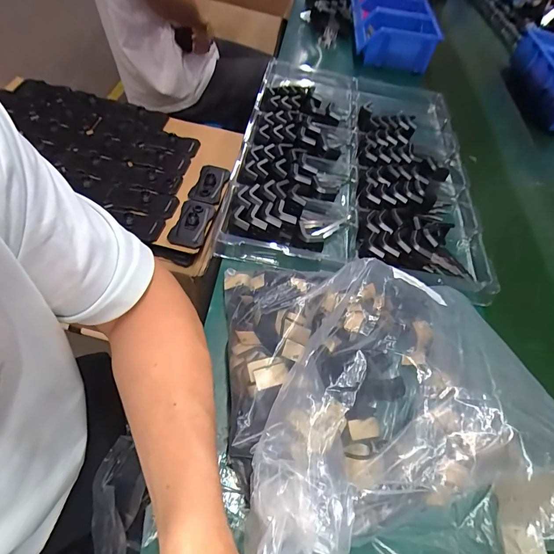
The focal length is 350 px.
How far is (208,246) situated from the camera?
635 millimetres

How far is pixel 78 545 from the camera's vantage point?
1.296 ft

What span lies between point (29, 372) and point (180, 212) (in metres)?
0.394

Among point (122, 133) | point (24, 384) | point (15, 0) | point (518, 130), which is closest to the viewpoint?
point (24, 384)

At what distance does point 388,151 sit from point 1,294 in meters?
0.524

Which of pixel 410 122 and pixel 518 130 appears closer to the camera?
pixel 410 122

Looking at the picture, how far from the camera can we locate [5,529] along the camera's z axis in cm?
30.7

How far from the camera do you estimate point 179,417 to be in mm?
265

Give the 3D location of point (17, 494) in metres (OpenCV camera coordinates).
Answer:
(-0.231, 0.194, 0.316)

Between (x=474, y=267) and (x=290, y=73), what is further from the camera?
(x=290, y=73)

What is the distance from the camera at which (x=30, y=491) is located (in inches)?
12.81

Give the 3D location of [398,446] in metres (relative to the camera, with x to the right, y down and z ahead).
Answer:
(0.108, 0.150, 0.314)

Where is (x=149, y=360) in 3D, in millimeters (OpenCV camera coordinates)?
(-107, 70, 298)

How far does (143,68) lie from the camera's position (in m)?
0.901

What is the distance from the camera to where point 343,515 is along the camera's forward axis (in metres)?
0.260

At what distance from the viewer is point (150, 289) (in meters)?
0.327

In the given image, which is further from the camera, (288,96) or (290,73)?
(290,73)

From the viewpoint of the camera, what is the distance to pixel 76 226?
10.63 inches

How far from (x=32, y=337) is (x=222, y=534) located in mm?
205

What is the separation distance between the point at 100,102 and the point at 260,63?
0.480m

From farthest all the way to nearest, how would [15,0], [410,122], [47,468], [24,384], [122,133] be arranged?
[15,0]
[122,133]
[410,122]
[47,468]
[24,384]

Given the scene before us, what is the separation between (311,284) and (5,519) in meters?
0.344

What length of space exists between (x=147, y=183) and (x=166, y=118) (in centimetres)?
21.0
